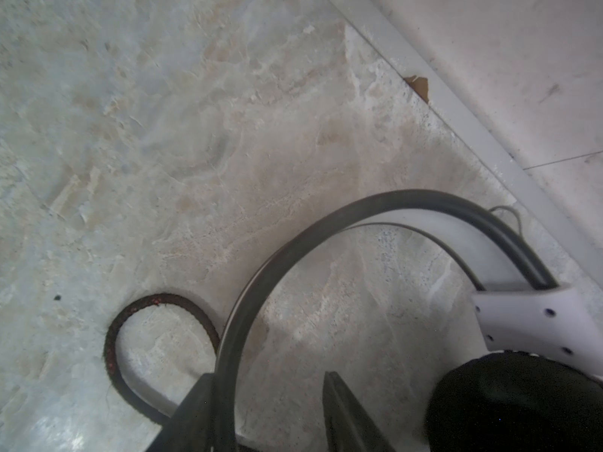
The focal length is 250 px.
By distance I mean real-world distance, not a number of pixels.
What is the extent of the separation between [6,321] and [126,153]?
0.083 meters

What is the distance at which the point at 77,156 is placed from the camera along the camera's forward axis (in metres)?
0.101

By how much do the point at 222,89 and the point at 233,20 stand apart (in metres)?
0.032

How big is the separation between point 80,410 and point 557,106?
29.7 centimetres

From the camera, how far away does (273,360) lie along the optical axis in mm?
128

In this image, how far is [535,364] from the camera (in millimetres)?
119

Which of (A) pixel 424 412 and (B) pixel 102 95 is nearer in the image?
(B) pixel 102 95

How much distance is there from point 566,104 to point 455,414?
0.177 metres

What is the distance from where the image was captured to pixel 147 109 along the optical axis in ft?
0.364

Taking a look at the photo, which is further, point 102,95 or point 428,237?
point 428,237

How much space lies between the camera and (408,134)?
159 millimetres

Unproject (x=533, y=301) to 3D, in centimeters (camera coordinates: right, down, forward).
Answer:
(9.9, 3.1, 12.1)

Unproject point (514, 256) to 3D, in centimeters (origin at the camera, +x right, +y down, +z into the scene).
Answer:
(9.3, 1.3, 12.4)

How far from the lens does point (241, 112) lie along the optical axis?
0.412 feet

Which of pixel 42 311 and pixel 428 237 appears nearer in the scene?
pixel 42 311

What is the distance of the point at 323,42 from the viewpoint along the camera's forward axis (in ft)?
0.465

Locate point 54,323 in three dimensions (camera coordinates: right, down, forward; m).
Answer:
(-0.108, 0.040, 0.095)

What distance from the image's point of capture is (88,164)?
0.102 m

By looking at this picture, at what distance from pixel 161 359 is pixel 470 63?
0.237 metres

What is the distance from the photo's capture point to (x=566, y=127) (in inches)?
7.17

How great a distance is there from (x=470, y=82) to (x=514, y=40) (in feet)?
0.090
